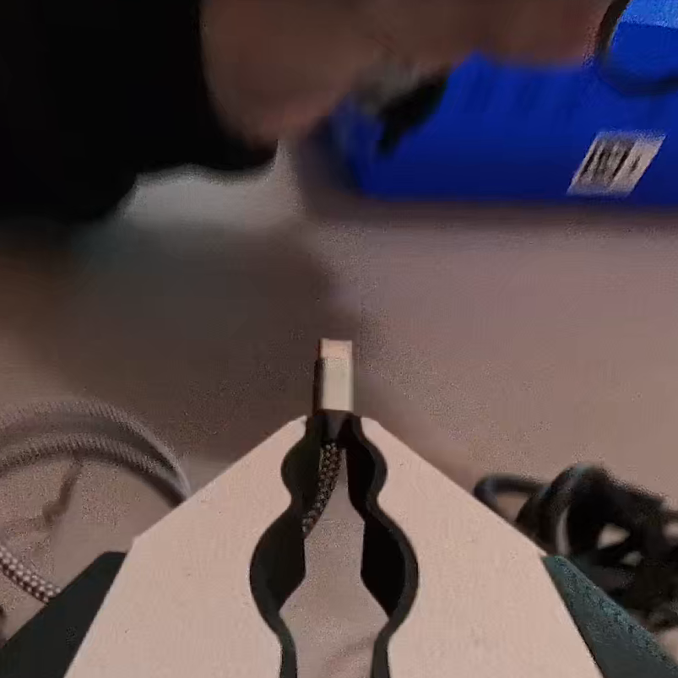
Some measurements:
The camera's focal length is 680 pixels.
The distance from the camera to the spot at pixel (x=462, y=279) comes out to 13.4 inches.
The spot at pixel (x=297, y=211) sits 13.9 inches from the camera.
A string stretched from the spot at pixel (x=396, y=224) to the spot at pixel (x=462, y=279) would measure 1.8 inches.
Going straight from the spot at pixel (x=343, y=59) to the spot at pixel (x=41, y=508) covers 6.5 inches.
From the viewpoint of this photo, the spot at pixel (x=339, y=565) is 8.7 inches away.
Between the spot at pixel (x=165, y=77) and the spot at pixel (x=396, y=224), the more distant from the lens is the spot at pixel (x=396, y=224).
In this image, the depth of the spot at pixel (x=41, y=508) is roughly 8.4 inches.
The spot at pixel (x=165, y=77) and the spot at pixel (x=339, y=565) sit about 6.5 inches from each other.
